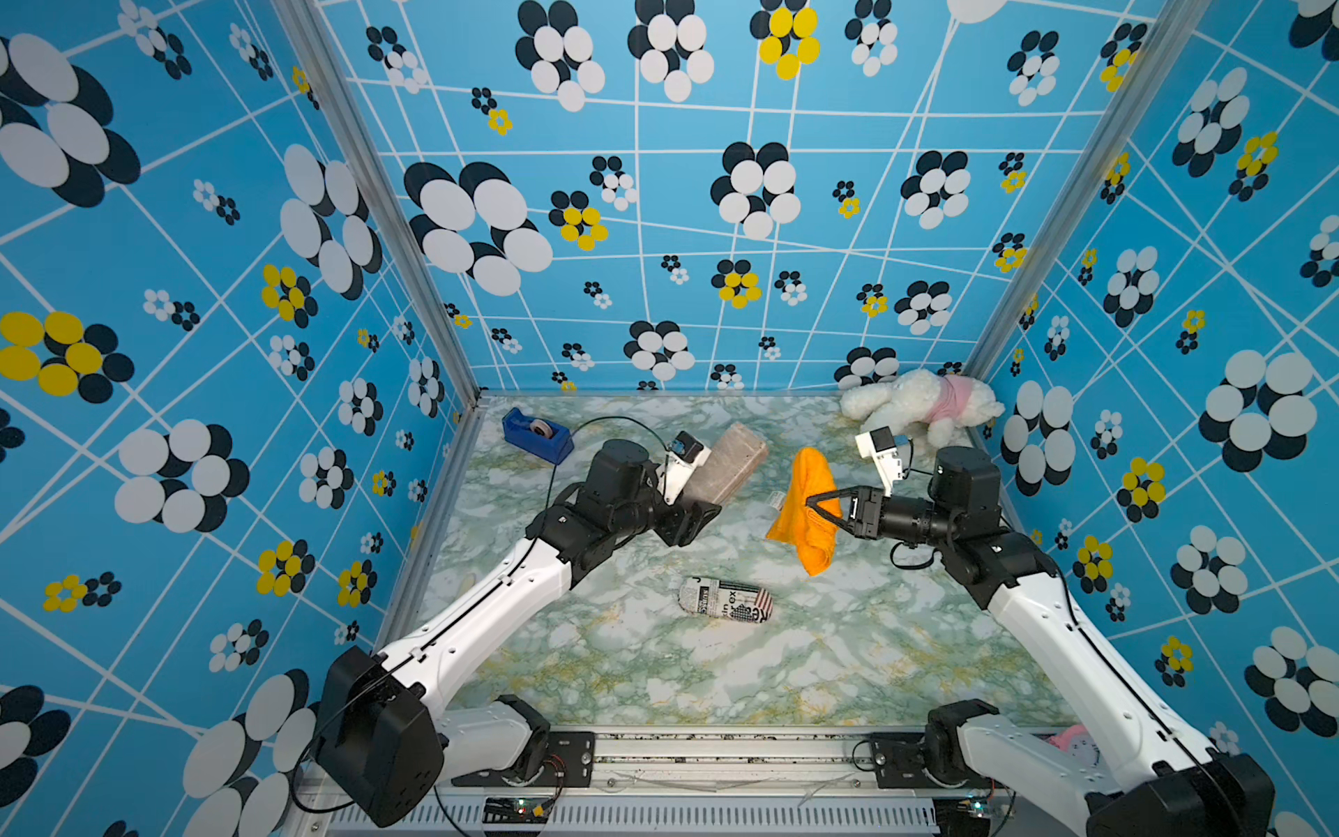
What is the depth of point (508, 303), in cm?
107.8
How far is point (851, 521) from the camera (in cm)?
66.3
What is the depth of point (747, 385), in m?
1.25
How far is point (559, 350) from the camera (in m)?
1.17
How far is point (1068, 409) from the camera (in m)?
0.93
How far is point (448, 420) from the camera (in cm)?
118.1
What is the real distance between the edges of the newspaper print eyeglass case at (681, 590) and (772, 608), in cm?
15.8
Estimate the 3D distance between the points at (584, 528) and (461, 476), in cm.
64.5
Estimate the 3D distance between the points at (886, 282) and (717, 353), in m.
0.38
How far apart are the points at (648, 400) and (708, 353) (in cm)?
17.9
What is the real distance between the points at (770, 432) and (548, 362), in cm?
53.9
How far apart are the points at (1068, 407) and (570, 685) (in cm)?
99.0
